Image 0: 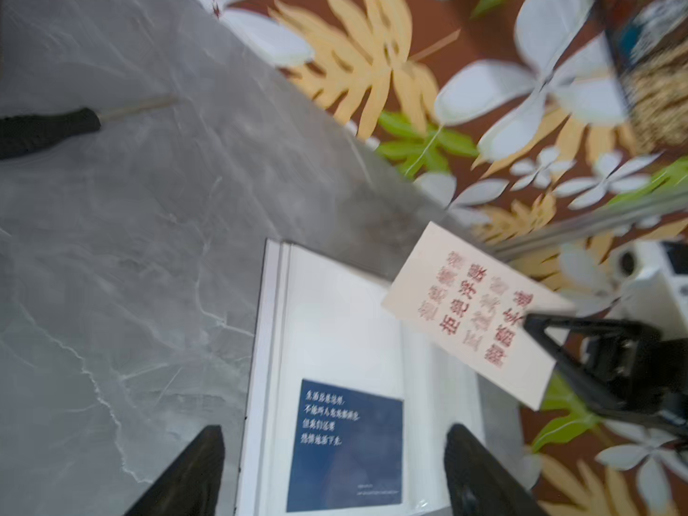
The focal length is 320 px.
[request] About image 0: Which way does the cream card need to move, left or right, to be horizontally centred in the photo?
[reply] Left
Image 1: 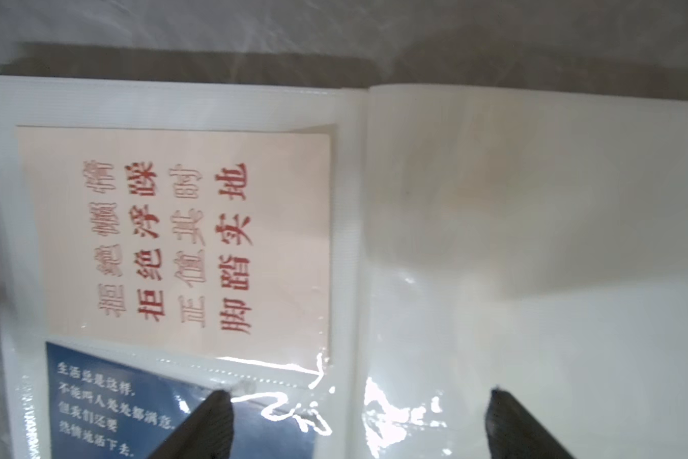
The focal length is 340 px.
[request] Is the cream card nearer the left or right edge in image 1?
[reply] Left
